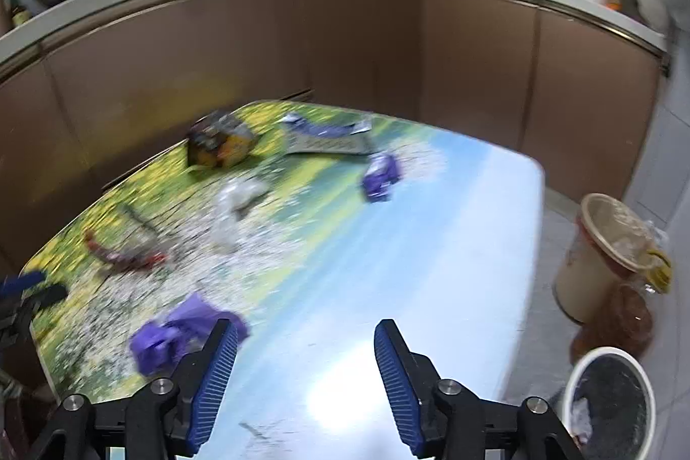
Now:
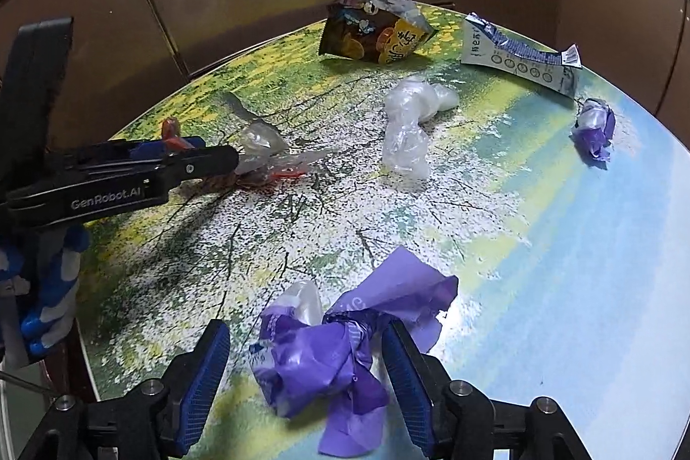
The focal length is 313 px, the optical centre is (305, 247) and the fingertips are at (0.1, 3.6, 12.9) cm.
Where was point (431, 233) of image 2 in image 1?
[238, 274]
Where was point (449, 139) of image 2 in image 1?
[259, 215]
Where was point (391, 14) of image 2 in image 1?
[223, 134]
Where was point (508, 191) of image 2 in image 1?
[294, 239]
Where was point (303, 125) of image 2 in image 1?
[171, 223]
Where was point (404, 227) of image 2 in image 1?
[223, 274]
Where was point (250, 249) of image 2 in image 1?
[140, 301]
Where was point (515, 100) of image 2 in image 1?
[320, 172]
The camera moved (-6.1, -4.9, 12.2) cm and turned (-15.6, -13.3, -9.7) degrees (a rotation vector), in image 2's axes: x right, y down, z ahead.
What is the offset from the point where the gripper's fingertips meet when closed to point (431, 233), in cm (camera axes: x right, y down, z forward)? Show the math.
Same point in image 1: (238, 274)
Lens distortion: too large to triangulate
Depth by eye ≈ 16.1 cm
Right of the camera ≈ 6.9 cm
Down from the camera ≈ -0.7 cm
From the fingertips = (right, down, depth) - fingertips = (6.9, -0.7, 16.1) - (0.1, 3.6, 12.9) = (6.8, -4.3, 3.2) cm
Between the fingers? no
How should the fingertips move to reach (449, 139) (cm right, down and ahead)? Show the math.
Same point in image 1: (259, 215)
Lens distortion: too large to triangulate
Depth by eye ≈ 19.5 cm
Right of the camera ≈ 10.2 cm
Down from the camera ≈ -7.6 cm
From the fingertips = (right, down, depth) - fingertips = (10.2, -7.6, 19.5) - (0.1, 3.6, 12.9) = (10.1, -11.2, 6.6) cm
Between the fingers? no
